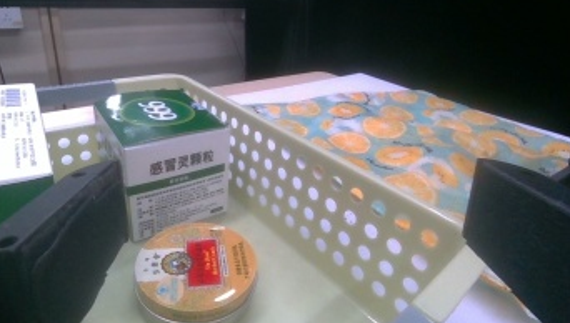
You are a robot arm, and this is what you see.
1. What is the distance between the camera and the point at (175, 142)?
roughly 23.1 centimetres
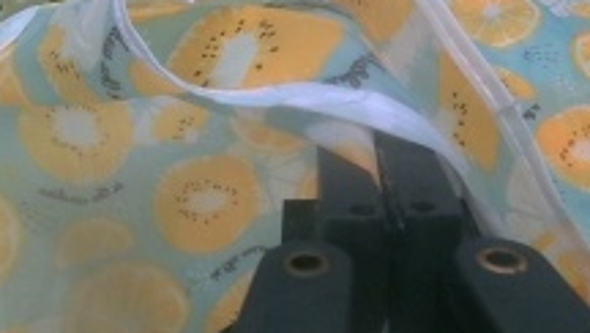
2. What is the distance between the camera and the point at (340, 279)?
roughly 6.9 centimetres
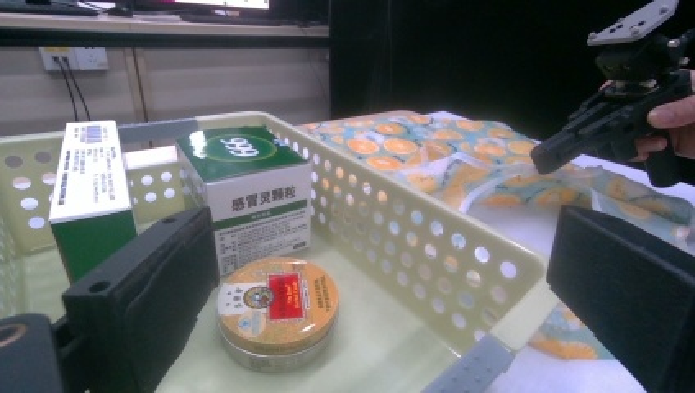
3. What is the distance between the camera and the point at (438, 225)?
roughly 20.4 centimetres
